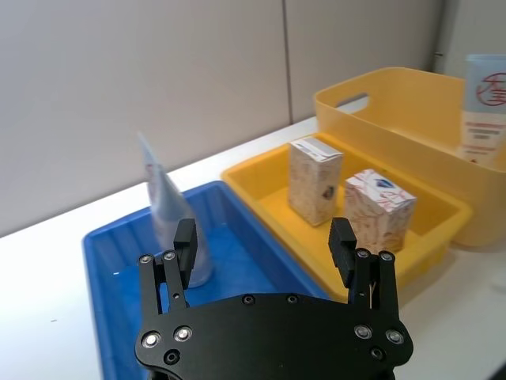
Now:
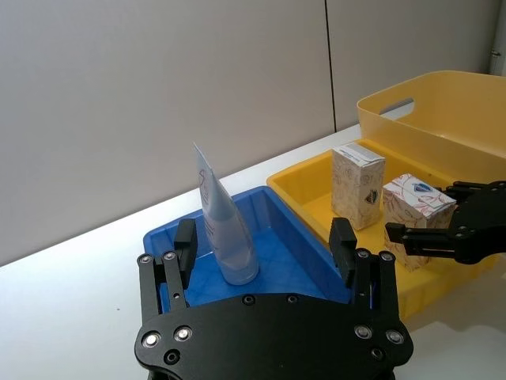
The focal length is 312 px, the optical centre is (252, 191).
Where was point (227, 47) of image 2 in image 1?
[178, 30]
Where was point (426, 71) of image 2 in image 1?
[378, 67]
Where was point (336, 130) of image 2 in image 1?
[292, 122]
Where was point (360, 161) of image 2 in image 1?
[318, 156]
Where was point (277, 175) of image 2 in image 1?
[231, 169]
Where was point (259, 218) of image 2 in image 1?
[213, 215]
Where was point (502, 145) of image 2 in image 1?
[447, 141]
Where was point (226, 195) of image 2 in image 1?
[175, 192]
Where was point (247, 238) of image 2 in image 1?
[199, 238]
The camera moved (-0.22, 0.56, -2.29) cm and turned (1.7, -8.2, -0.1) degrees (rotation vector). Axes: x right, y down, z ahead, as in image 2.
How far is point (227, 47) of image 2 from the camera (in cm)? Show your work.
Match in image 1: (178, 30)
Lens distortion: small
With the camera's turn undone = (178, 30) rotated by (-1.7, 8.2, 0.1) degrees = (225, 45)
Shift in x = 225 - 227 = -2 px, too small to triangulate
Estimated depth ≈ 49.7 cm
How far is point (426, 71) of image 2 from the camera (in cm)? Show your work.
Match in image 1: (378, 67)
Lens distortion: small
With the camera's turn undone = (378, 67) rotated by (-1.7, 8.2, 0.1) degrees = (432, 69)
Shift in x = 432 - 426 = 6 px, too small to triangulate
Estimated depth ≈ 70.8 cm
